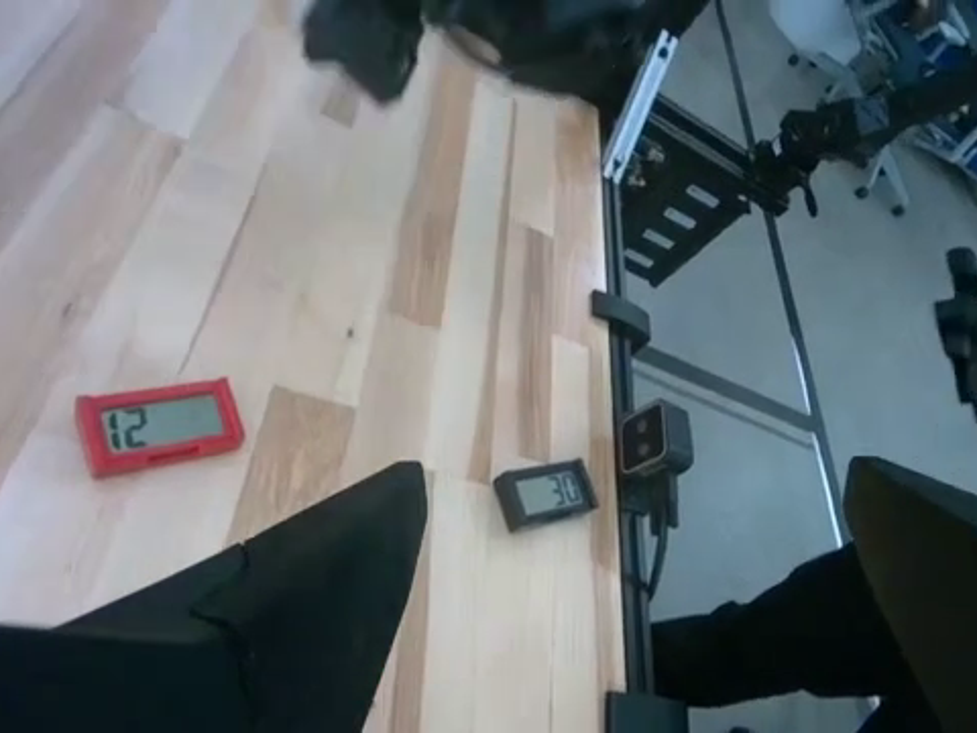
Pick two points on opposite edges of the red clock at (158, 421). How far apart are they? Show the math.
Actual size ≈ 3.6 cm
Edges: (153, 389), (166, 463)
Apparent size = √((166 − 153)² + (463 − 389)²) = 75 px
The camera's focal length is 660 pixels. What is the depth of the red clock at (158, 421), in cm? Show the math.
Distance = focal length × actual size ÷ apparent size = 660 × 3.6 ÷ 75 = 31.7 cm
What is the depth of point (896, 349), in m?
3.022
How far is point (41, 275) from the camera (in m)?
0.320
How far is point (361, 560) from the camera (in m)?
0.082
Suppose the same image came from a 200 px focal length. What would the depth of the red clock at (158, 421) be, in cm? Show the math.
Distance = focal length × actual size ÷ apparent size = 200 × 3.6 ÷ 75 = 9.6 cm
